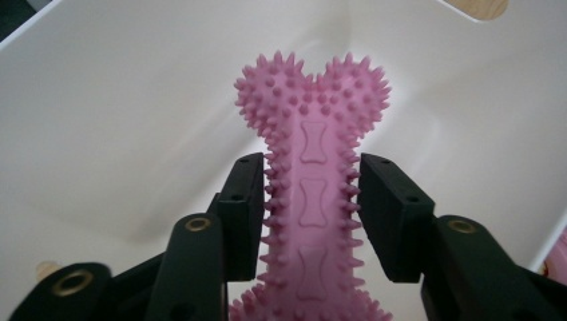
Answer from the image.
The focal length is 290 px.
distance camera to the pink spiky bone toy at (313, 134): 84 millimetres
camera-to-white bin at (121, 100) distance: 161 millimetres
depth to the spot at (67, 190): 160 millimetres
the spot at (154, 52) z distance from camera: 158 millimetres
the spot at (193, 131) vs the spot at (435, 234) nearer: the spot at (435, 234)
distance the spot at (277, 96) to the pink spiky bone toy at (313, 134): 17 millimetres
